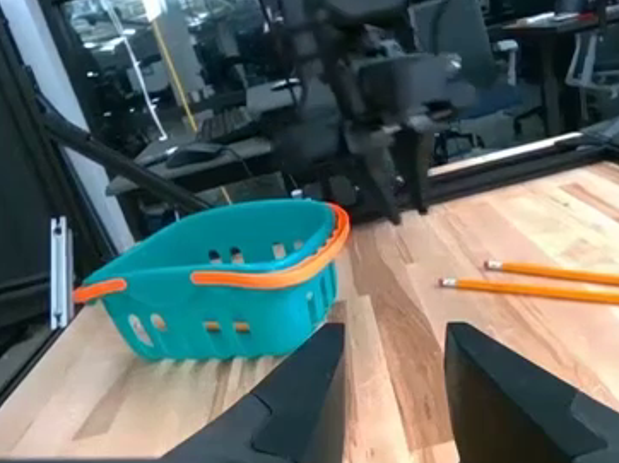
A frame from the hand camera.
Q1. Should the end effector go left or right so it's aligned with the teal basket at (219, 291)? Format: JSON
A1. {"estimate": "left"}

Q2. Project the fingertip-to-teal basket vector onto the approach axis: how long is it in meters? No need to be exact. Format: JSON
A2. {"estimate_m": 0.32}

